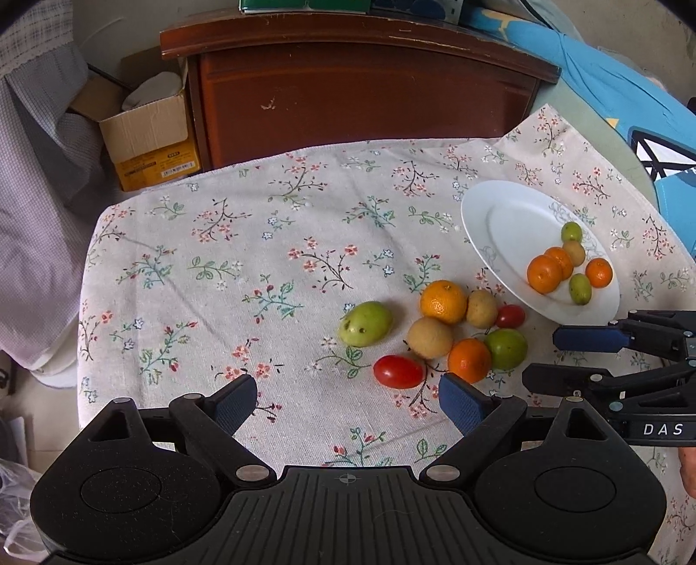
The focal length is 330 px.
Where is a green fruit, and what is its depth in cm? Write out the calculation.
Position in the image: (366, 324)
Endpoints: (344, 342), (386, 307)
Apparent size = √((386 − 344)² + (342 − 307)²) = 55 px
Actual size ≈ 3.5 cm
Distance = focal length × actual size ÷ apparent size = 330 × 3.5 ÷ 55 = 21.0 cm
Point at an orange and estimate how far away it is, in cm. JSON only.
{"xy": [443, 299], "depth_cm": 21.7}
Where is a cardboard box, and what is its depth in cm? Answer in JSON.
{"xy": [151, 140], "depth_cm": 34.1}
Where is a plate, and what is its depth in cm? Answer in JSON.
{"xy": [513, 222], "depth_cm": 31.4}
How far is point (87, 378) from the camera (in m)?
0.170
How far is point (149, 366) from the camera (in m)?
0.187
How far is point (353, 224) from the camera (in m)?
0.280
